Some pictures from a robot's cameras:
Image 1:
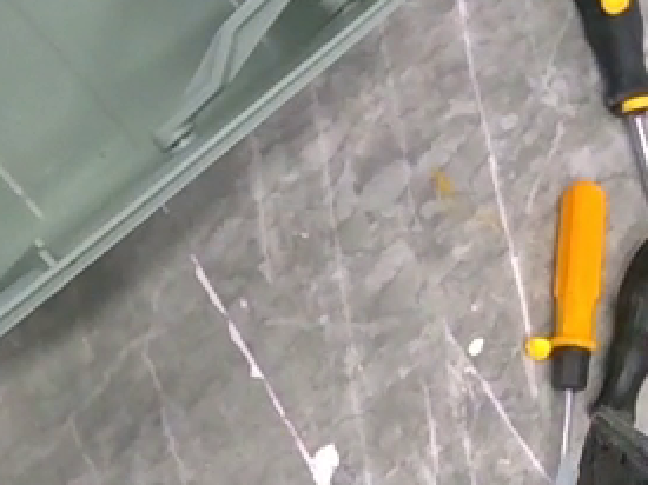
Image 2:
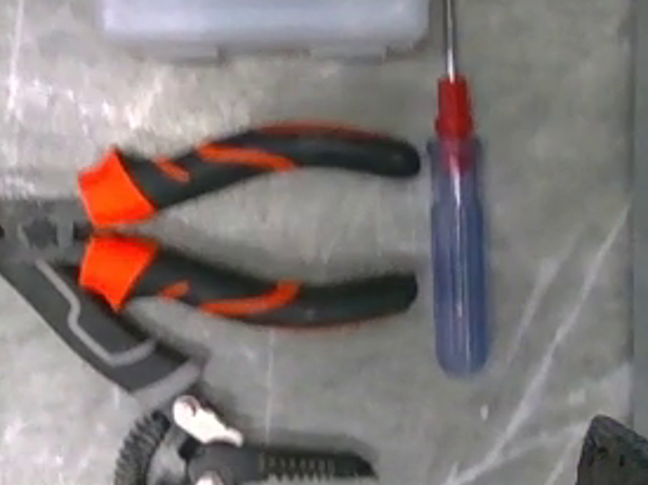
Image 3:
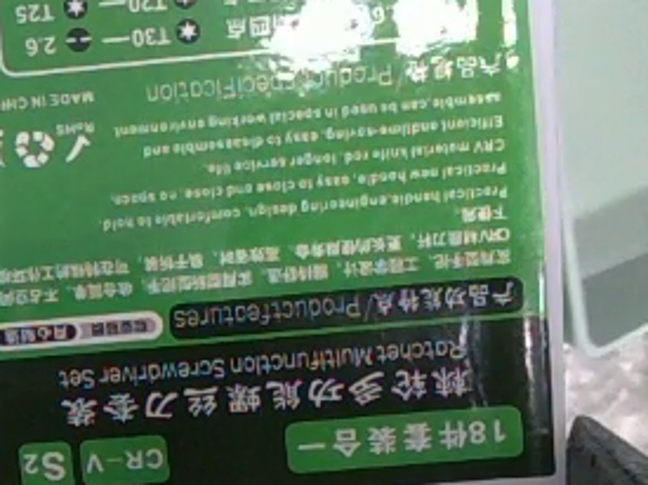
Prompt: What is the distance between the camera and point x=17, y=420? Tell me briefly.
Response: Point x=17, y=420 sits about 130mm away.

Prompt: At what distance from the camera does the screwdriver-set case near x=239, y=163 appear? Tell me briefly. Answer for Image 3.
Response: Depth: 127mm.

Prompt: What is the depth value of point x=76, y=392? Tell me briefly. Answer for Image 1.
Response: It's 336mm away.

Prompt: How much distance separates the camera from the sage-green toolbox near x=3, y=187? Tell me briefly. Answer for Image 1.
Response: Roughly 339mm from the viewpoint.

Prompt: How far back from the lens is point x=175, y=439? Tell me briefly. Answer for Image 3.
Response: It's 130mm away.

